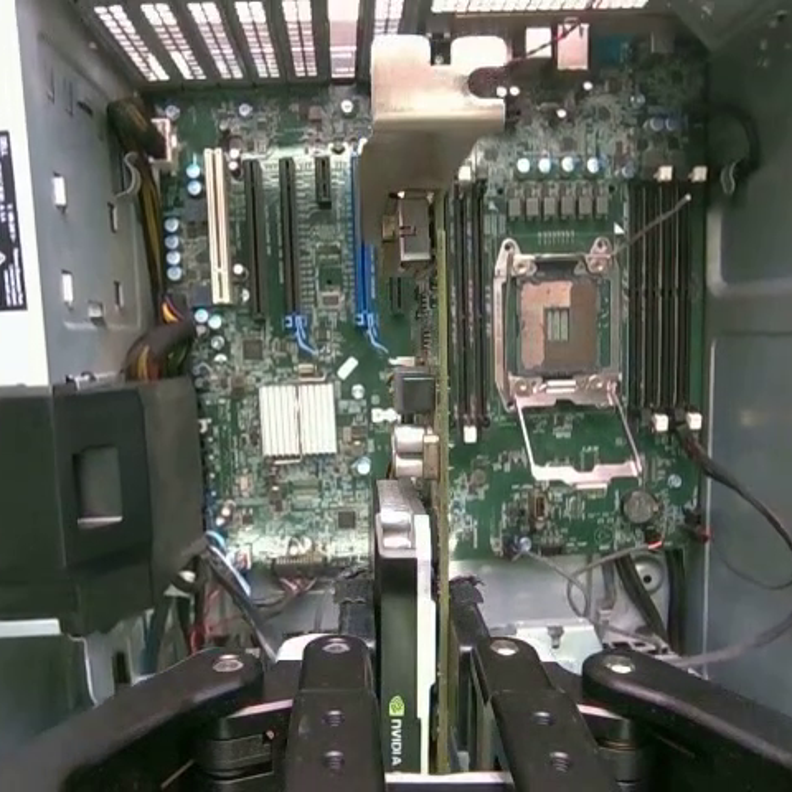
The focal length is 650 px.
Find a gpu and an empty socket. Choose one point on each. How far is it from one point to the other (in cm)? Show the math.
Gpu: pixel (405, 660), depth ≈ 12.7 cm
Empty socket: pixel (561, 322), depth ≈ 38.9 cm
Difference across the image ≈ 14.7 cm
Depth difference = 38.9 − 12.7 = 26.2 cm
Total distance = √(difference across the image² + depth difference²) = √(14.7² + 26.2²) = 30.0 cm
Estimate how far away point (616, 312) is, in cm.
39.0
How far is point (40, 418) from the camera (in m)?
0.242
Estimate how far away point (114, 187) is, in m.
0.323
